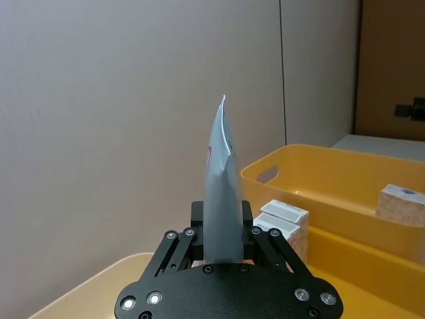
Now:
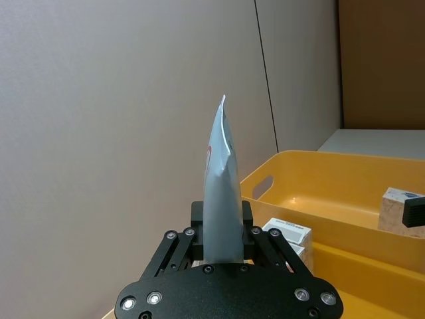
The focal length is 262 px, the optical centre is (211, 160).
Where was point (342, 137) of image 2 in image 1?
[352, 141]
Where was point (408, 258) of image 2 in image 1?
[398, 244]
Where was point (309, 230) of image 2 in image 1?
[307, 212]
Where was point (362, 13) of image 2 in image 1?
[384, 20]
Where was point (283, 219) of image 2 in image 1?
[284, 201]
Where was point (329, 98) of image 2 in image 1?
[342, 102]
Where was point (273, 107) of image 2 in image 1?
[286, 101]
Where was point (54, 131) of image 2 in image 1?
[82, 91]
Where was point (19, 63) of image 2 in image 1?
[59, 24]
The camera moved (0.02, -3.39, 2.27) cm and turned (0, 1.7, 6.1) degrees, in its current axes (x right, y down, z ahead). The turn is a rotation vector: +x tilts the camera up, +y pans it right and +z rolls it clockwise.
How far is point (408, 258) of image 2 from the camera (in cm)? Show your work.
Match in image 1: (398, 244)
Lens distortion: small
Without the rotation = (398, 244) rotated by (0, -1.7, -6.1) degrees = (394, 223)
Shift in y = 223 − 258 = -35 px
Pixels from centre = 223 − 160 = 63 px
Depth = (focal length × move down − pixels from centre × move ahead) / shift = (262 × (-3.39) − 63 × 2.27) / (-35) = (-888.18 − 143.01) / (-35) = -1031.19 / (-35) = 29.5 cm
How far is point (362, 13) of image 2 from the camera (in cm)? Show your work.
Match in image 1: (384, 20)
Lens distortion: small
Without the rotation = (384, 20) rotated by (0, -1.7, -6.1) degrees = (358, 6)
Shift in y = 6 − 13 = -7 px, too small to triangulate
Estimated depth ≈ 79.0 cm
